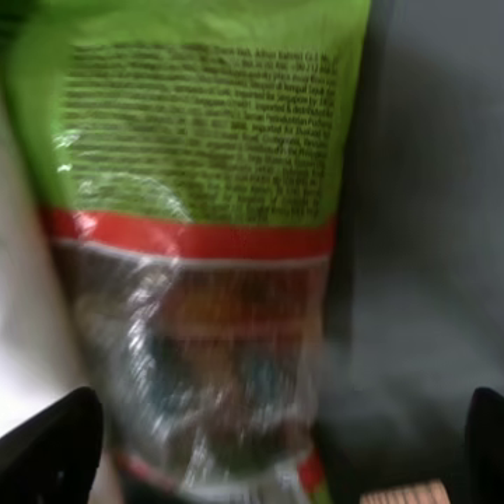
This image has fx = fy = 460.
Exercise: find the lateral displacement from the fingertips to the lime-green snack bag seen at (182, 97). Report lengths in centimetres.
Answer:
left 1.9 centimetres
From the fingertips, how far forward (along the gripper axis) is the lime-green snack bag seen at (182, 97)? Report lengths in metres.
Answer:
0.029 metres
